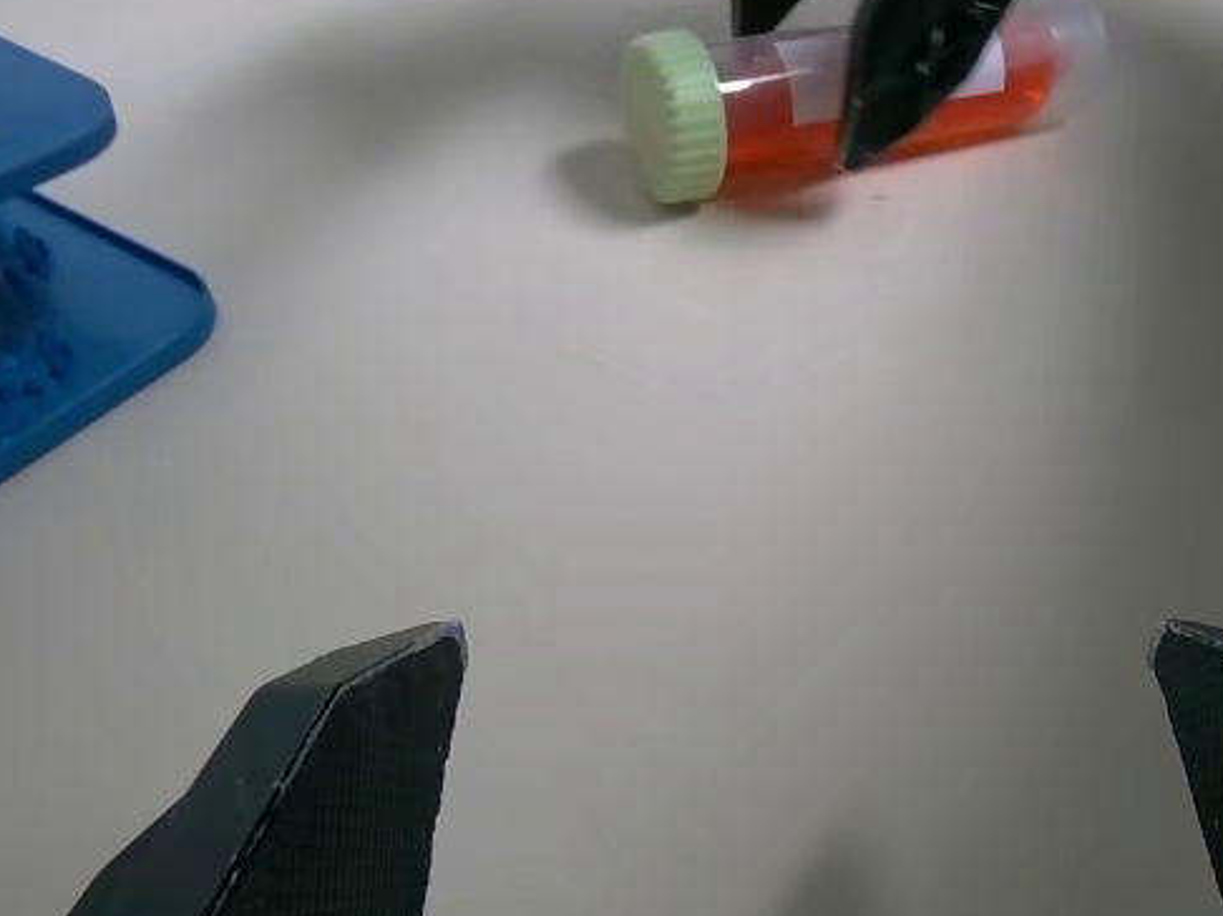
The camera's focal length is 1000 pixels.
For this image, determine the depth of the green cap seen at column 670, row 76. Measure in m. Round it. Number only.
0.20
